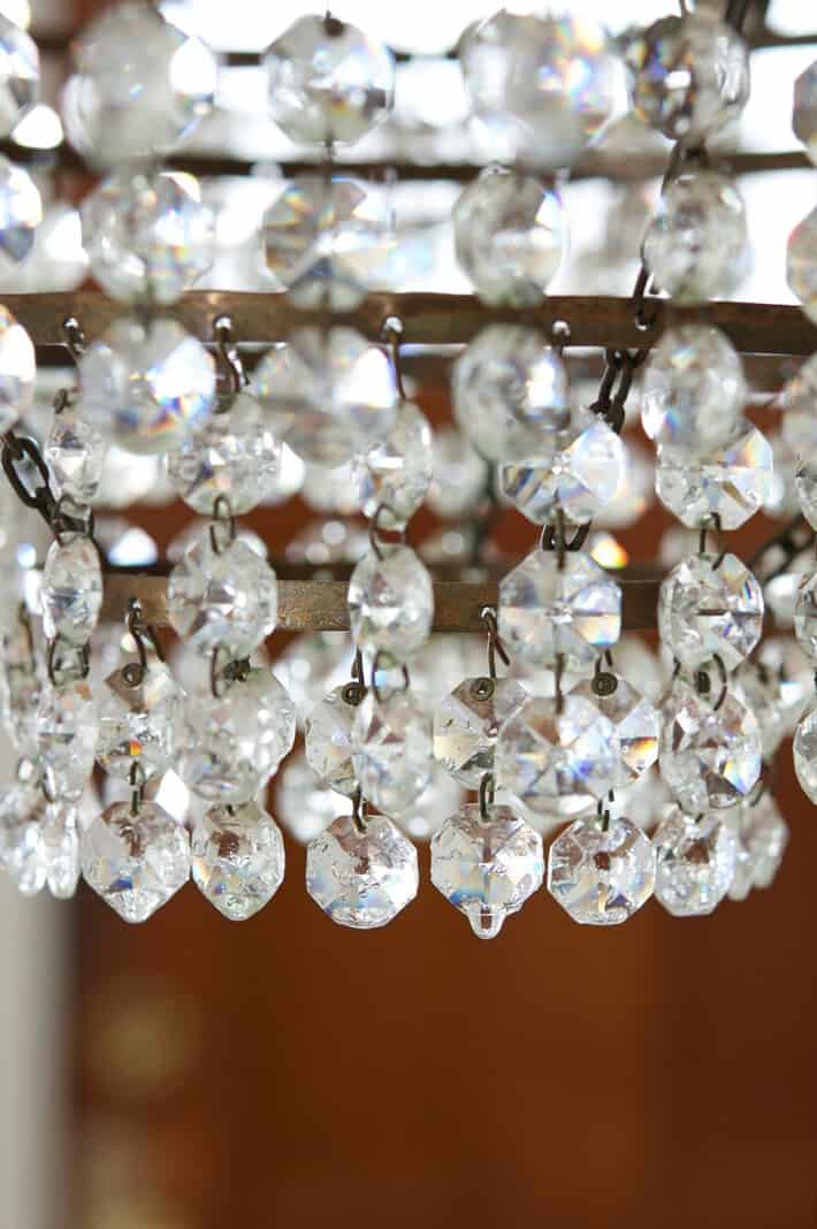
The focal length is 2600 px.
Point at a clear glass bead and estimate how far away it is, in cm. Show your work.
Pixel: (327, 394)
Edge pixels: (264, 358), (389, 428)
Size in pixels = √((389 − 264)² + (428 − 358)²) = 143 px
Real size ≈ 1.5 cm
Depth = focal length × real size ÷ size in pixels = 2600 × 1.5 ÷ 143 = 27.3 cm
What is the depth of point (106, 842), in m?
0.33
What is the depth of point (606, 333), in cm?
30.1
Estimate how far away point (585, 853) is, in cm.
32.5
